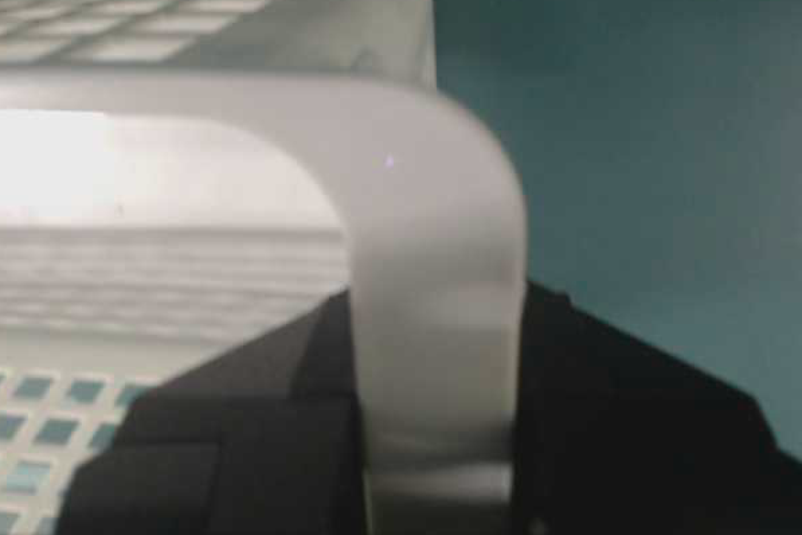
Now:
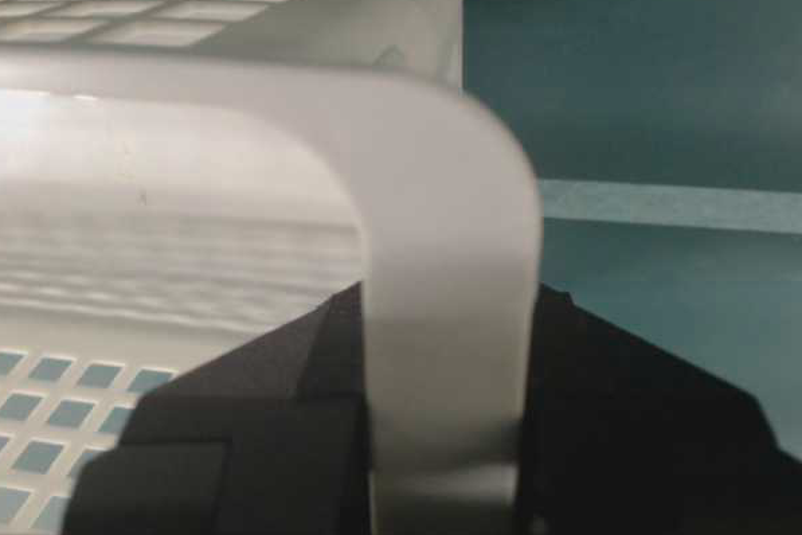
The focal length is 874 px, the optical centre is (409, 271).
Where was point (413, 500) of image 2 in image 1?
moved
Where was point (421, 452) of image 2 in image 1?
moved
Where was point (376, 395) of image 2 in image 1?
moved
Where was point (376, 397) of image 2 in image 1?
moved
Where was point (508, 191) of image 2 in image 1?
moved
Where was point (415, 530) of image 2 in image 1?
moved
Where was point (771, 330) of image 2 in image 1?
out of view
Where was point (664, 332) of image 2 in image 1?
out of view
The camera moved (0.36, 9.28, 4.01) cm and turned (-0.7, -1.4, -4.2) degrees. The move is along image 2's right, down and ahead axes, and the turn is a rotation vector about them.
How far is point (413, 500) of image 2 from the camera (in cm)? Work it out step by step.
Same point in image 1: it moved, so can't triangulate
Depth by eye ≈ 10.8 cm
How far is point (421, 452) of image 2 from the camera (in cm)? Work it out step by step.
Same point in image 1: it moved, so can't triangulate
Depth by eye ≈ 10.5 cm
